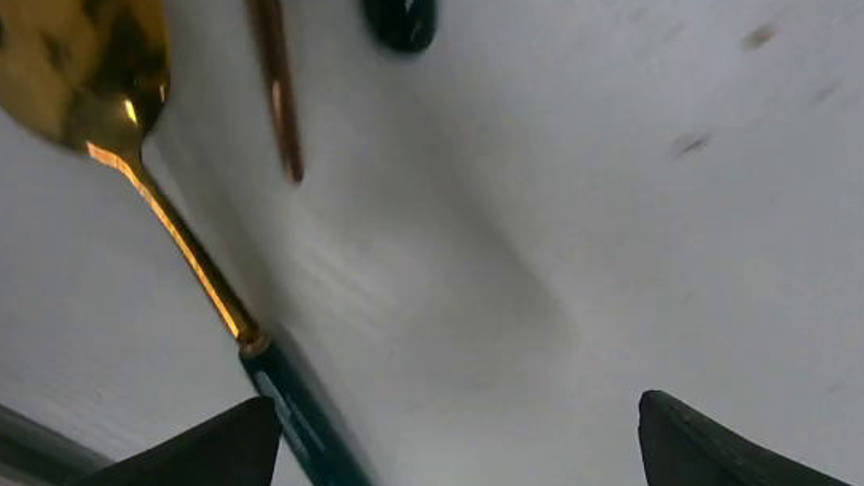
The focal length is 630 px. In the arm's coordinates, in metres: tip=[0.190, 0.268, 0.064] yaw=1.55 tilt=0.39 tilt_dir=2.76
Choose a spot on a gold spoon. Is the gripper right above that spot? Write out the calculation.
Gold spoon: at (67, 39)
Spot straight below the gripper: (444, 338)
Error right in the picture ≈ -0.066 m
Error up in the picture ≈ 0.081 m
Picture right, in the arm's axes = (cos(yaw), sin(yaw)) = (cos(1.55), sin(1.55)) = (0.021, 1.000)
Picture up, in the arm's axes = (-sin(yaw), cos(yaw)) = (-1.000, 0.021)
Move = error right × picture right + error up × picture up = -0.066 × (0.021, 1.000) + 0.081 × (-1.000, 0.021) = (-0.082, -0.064) m
New position = tip + move = (0.190, 0.268) + (-0.082, -0.064) = (0.108, 0.204) m
Length of the move = √((-0.082)² + (-0.064)²) = 0.104 m
Lined up (within 0.02 m)? 0.104 ≥ 0.02, so no
